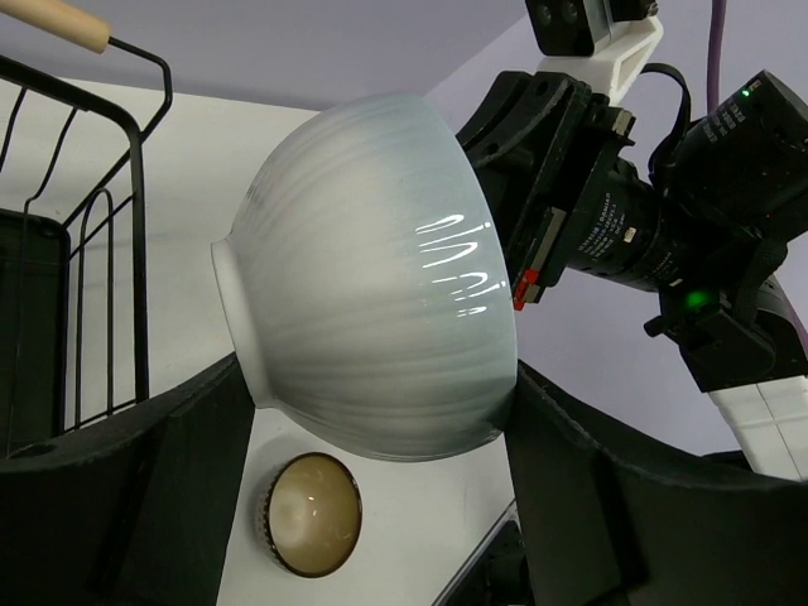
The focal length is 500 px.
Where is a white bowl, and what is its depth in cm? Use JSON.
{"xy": [360, 264], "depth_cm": 10.7}
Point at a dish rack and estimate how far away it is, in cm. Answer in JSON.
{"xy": [54, 240], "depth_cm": 40.7}
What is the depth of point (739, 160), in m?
0.222
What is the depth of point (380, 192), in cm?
10.9
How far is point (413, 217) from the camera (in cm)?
10.8
